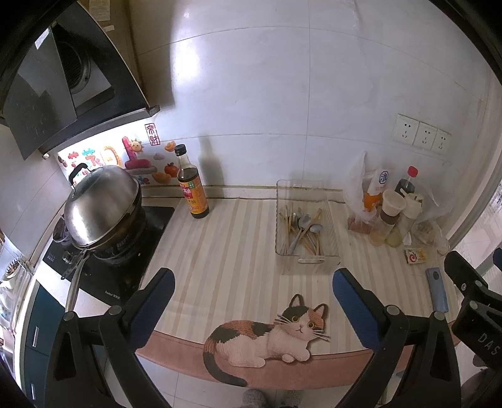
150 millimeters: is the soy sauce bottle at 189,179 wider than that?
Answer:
no
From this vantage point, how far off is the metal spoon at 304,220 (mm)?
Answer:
Roughly 567 millimeters.
